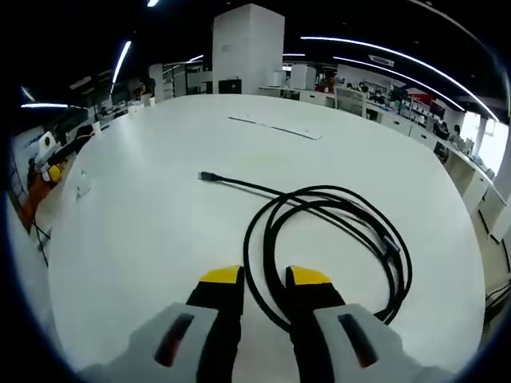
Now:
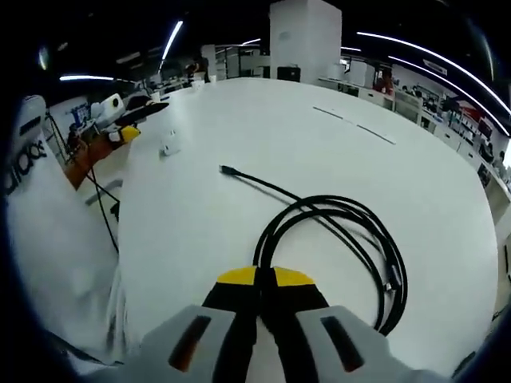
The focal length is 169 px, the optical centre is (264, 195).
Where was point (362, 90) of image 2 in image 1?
[304, 93]
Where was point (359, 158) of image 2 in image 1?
[264, 165]
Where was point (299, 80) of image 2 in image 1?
[240, 91]
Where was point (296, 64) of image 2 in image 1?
[237, 76]
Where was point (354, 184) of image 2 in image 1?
[243, 201]
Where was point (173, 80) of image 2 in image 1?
[122, 105]
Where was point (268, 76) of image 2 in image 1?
[211, 91]
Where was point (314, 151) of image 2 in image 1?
[208, 168]
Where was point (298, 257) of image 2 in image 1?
[157, 298]
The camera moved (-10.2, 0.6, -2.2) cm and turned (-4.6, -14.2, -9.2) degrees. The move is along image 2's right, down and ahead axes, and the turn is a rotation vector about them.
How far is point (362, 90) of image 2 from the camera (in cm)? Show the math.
Match in image 1: (304, 93)
Lens distortion: too large to triangulate
Estimated depth ≈ 167.9 cm
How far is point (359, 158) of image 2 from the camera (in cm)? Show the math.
Match in image 1: (264, 165)
Lens distortion: too large to triangulate
Estimated depth ≈ 26.9 cm
